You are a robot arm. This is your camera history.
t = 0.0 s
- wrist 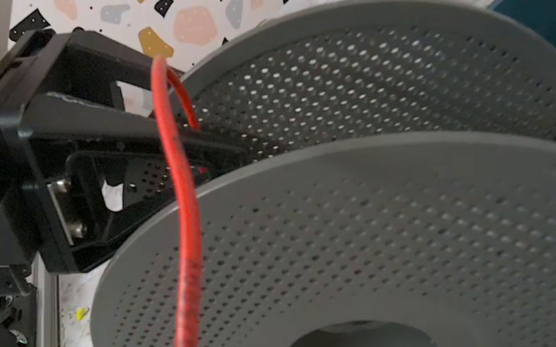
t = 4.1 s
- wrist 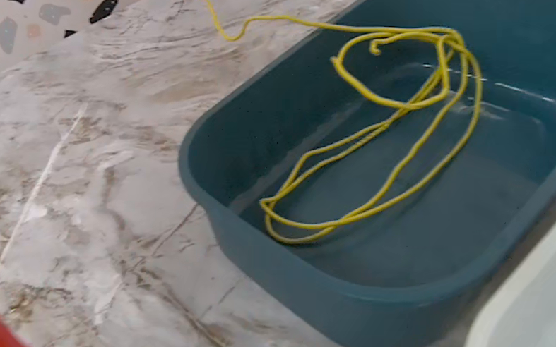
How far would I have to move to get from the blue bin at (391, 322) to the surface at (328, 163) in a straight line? 146 mm
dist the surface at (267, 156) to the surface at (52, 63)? 315 mm
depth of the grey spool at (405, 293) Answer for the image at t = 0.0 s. 149 mm
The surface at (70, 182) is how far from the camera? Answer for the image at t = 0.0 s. 161 mm
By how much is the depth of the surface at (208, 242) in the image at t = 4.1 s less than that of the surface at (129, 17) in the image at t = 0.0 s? 342 mm
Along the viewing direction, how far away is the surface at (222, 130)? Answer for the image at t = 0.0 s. 185 mm
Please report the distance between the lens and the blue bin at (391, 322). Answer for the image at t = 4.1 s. 197 mm
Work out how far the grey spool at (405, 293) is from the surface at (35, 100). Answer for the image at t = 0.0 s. 133 mm
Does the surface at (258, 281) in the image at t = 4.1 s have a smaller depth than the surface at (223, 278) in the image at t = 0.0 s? no
